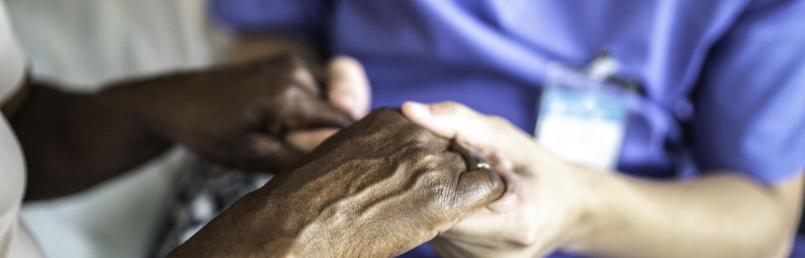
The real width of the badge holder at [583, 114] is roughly 8.8 centimeters.
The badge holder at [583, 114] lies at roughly 75.3 centimeters from the camera.
